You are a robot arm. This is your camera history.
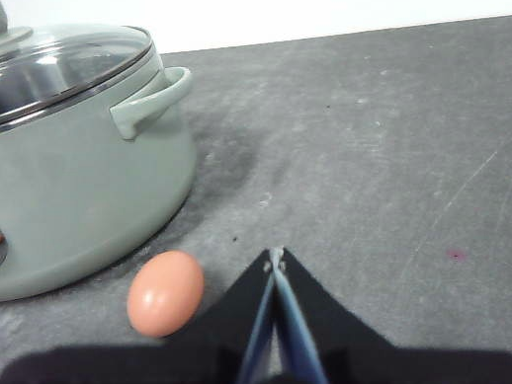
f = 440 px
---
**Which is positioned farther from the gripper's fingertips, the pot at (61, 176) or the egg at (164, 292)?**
The pot

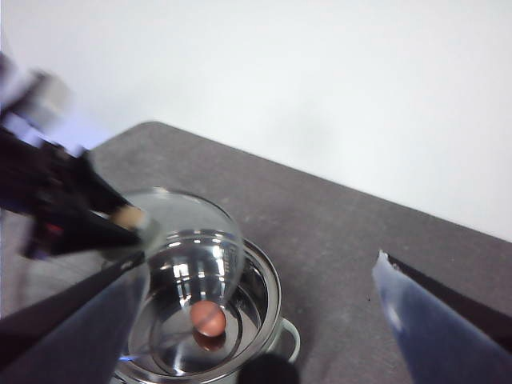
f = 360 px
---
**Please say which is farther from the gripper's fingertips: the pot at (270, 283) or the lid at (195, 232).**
The lid

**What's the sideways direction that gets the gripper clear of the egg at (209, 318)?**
Right

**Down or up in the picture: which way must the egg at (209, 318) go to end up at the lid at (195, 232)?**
Up

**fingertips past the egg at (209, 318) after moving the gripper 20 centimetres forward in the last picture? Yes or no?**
No

